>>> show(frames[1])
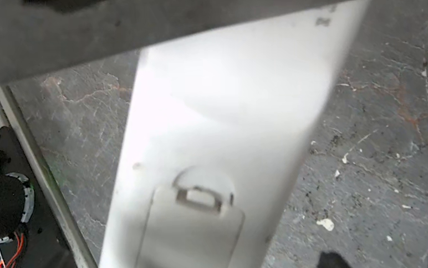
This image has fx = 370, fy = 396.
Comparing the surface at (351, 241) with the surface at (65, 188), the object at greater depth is the surface at (65, 188).
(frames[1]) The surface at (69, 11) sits 0.064 m from the camera.
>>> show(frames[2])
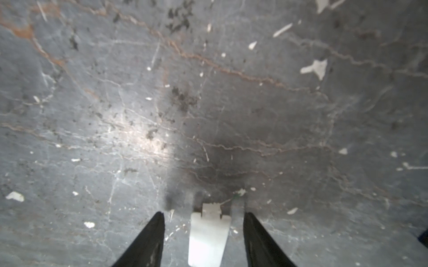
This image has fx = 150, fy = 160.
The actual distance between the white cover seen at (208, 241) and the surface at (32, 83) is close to 0.133 m.
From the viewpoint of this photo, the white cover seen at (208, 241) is 0.104 m away.
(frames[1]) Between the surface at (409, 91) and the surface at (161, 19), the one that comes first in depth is the surface at (161, 19).
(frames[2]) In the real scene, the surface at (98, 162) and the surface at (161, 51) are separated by 0.072 m, point to point.
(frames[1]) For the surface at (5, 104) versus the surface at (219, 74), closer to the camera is the surface at (219, 74).
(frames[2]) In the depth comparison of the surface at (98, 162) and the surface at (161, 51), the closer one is the surface at (161, 51).
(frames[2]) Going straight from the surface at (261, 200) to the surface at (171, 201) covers 0.059 m.
